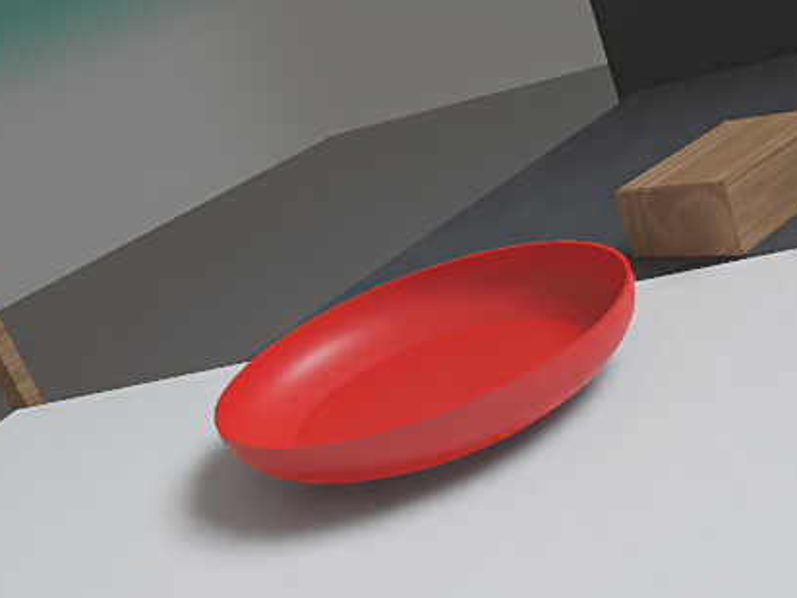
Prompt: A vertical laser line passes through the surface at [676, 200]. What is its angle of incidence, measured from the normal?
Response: 90 deg.

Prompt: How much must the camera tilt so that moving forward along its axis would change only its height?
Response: 74 deg.

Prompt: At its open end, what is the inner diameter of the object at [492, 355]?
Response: 11.0 cm.

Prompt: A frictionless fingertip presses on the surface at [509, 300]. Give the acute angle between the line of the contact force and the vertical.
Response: 34 deg.

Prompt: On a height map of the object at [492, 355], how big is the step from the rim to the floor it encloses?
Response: 1.7 cm.

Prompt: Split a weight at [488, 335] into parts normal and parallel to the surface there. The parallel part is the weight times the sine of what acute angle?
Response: 0 deg.

